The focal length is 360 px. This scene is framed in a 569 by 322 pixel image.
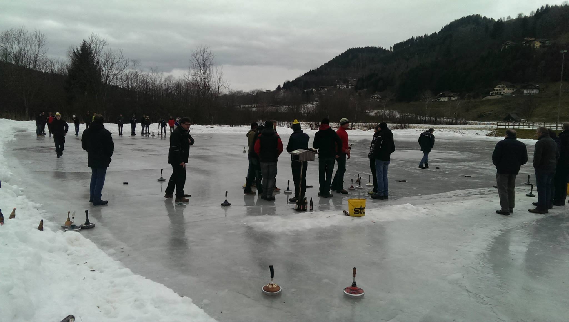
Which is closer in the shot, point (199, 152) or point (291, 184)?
point (291, 184)

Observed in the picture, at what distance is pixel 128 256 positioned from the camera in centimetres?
518

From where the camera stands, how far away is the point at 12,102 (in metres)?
47.5

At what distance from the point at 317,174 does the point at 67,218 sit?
8462mm

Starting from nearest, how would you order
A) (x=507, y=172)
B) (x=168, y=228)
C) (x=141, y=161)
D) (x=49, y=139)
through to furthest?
(x=168, y=228) < (x=507, y=172) < (x=141, y=161) < (x=49, y=139)

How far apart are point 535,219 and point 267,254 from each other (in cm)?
623

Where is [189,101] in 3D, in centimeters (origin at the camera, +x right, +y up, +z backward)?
(-1527, 964, -5722)

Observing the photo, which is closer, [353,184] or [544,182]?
[544,182]

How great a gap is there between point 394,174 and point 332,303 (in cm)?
1041

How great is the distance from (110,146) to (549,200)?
10.4 m

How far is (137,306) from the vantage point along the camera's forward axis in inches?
146

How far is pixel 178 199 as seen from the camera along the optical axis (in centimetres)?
847

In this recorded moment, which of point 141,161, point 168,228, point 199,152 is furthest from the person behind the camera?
point 199,152

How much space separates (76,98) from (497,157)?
5575cm

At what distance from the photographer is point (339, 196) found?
9617 millimetres

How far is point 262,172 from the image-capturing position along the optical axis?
8.95 m

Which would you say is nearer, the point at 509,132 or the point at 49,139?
the point at 509,132

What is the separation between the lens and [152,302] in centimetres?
383

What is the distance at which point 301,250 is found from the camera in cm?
556

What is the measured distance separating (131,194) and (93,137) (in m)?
1.86

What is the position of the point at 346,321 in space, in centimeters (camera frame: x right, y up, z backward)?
(64, -166, -368)

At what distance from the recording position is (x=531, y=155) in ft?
70.6

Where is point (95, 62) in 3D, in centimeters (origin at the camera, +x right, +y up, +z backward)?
(-2849, 1493, -5372)
